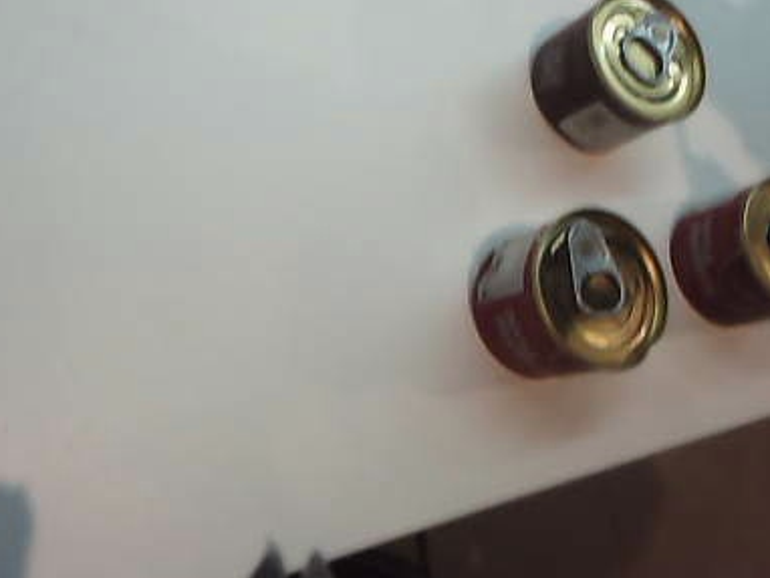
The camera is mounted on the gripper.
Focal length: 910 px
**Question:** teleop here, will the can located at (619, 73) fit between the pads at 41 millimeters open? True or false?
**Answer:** False.

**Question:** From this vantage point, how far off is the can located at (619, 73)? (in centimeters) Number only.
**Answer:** 32.0

